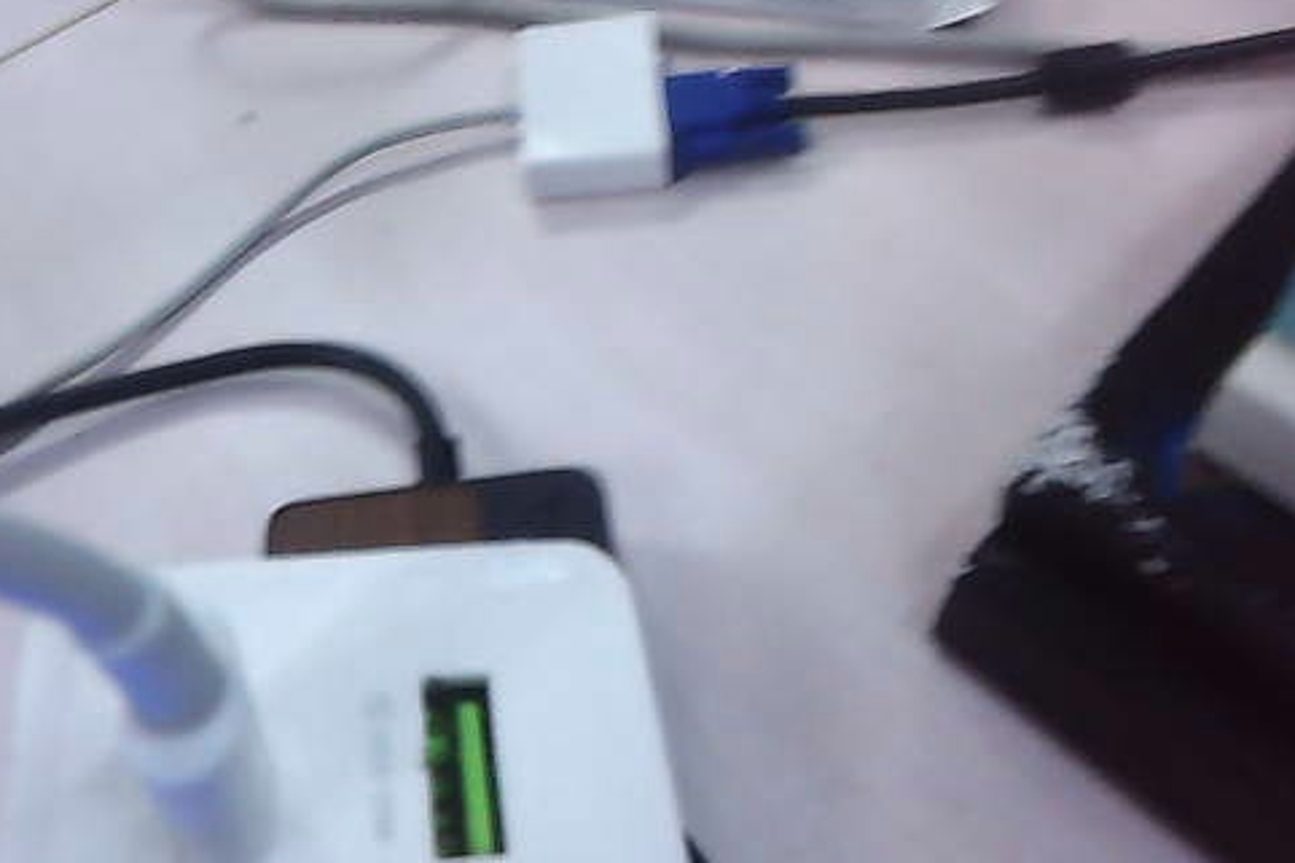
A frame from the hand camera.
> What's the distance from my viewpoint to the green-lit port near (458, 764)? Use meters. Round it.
0.08 meters
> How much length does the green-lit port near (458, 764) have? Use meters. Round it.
0.01 meters
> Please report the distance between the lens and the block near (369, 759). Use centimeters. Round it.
8 centimeters
